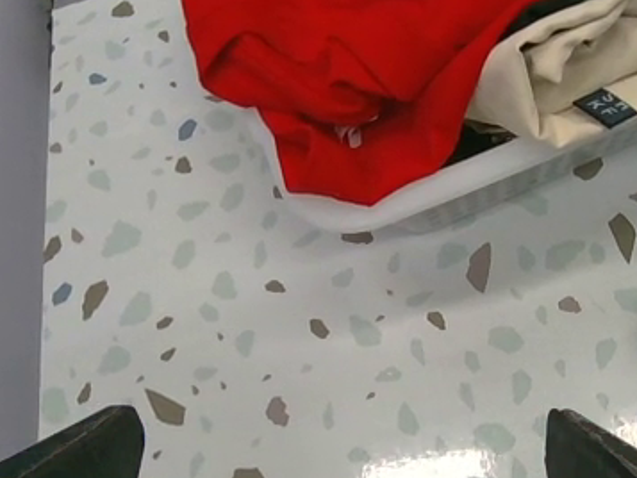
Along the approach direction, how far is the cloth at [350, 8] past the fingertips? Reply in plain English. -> Along the tool axis, the cloth at [350, 8] sits beyond the tool tip by 21.5 cm.
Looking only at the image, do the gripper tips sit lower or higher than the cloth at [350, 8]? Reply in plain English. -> In the image, the gripper tips appear lower than the cloth at [350, 8].
